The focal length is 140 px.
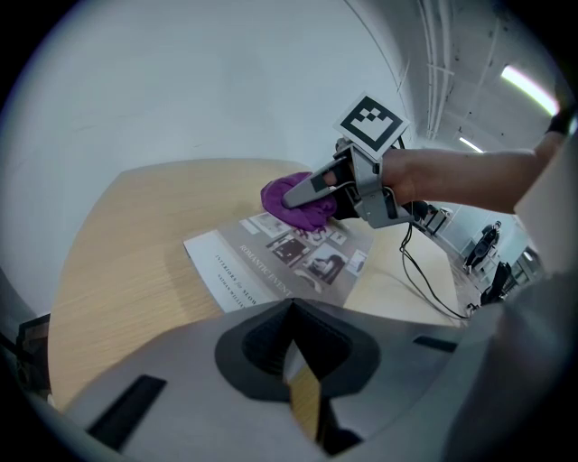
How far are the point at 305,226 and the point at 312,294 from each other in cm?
10.3

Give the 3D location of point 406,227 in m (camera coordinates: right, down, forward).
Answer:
(0.481, -0.013, 0.456)

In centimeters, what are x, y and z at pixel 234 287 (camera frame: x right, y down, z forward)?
(-4.7, 4.9, 10.8)

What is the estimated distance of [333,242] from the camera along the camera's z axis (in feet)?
0.636

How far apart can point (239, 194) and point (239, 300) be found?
0.950 ft

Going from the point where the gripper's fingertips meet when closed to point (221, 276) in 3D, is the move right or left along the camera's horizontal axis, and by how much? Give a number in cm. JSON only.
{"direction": "left", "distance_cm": 6.8}

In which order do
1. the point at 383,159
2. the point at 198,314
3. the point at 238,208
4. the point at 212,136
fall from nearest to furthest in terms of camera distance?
1. the point at 198,314
2. the point at 383,159
3. the point at 238,208
4. the point at 212,136

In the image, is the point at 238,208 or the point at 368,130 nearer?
the point at 368,130

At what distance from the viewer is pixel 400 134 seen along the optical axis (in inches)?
4.03

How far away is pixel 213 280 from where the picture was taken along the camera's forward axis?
107mm

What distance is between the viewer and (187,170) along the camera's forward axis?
0.393 m

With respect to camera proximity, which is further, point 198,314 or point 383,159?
point 383,159

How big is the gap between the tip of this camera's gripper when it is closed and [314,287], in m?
0.024

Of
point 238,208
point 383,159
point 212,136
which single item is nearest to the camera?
point 383,159

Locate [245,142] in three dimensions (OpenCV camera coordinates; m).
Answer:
(-0.229, -0.467, 0.622)

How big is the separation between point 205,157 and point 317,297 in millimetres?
735

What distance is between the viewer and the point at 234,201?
0.298 m

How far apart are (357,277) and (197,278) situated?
0.190 metres

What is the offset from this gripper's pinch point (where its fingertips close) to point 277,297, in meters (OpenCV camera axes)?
(-0.018, 0.004, 0.001)

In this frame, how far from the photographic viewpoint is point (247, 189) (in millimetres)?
363

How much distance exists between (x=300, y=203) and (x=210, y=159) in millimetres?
619

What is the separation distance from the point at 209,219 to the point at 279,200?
133 mm

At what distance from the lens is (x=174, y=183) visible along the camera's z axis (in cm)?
30.7

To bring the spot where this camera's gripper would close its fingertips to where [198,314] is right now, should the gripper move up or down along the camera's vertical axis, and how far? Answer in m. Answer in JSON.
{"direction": "down", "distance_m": 0.030}

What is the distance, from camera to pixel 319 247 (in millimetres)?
177

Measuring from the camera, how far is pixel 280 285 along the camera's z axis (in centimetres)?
12.0

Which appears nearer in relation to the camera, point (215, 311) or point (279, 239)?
point (215, 311)
